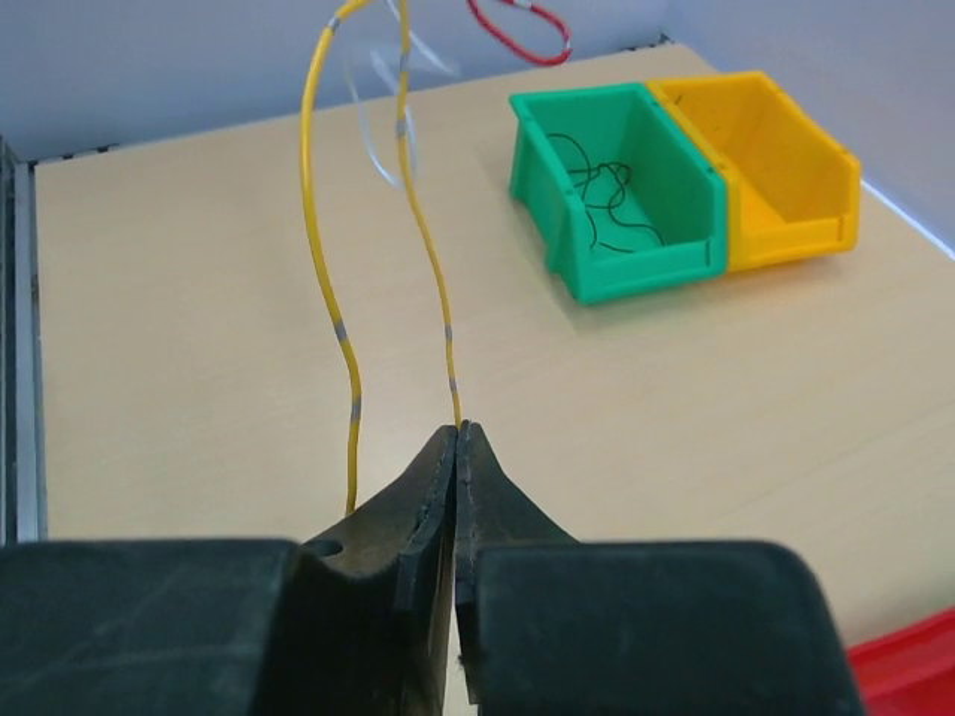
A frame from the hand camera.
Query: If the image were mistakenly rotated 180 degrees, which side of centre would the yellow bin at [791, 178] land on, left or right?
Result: left
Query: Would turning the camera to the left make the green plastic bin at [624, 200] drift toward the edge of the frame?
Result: yes
